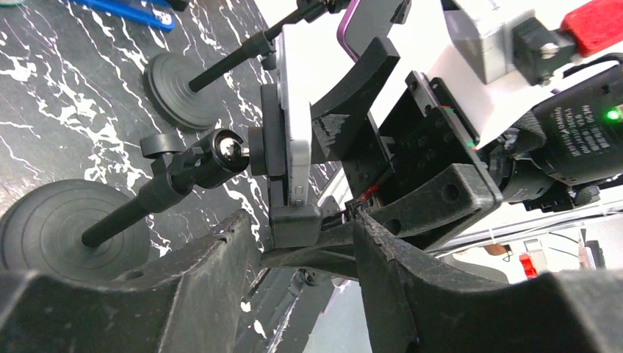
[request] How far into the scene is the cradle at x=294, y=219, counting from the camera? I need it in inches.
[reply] Looks like 5.6 inches.
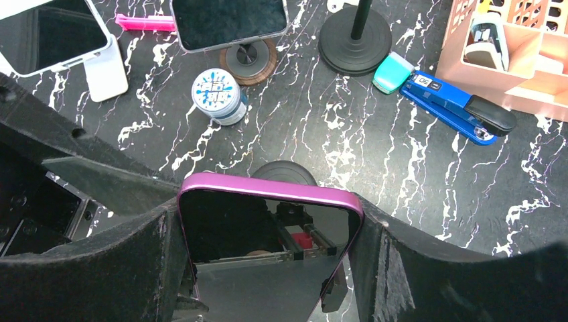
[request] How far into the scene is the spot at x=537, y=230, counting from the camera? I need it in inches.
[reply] Looks like 15.8 inches.
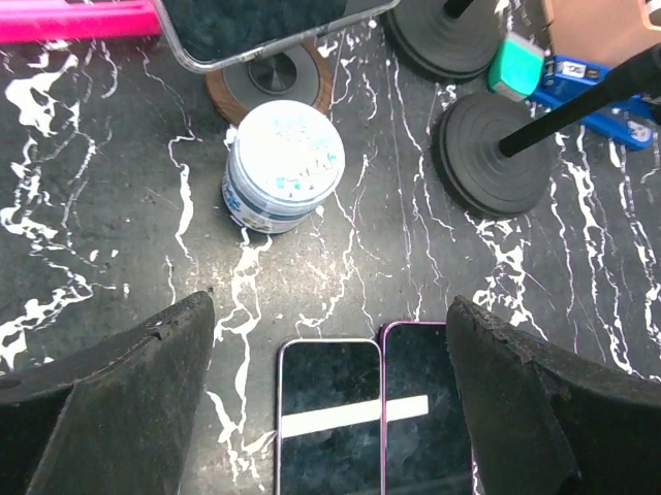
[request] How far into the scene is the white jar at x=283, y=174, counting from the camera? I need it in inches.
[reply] Looks like 9.8 inches.
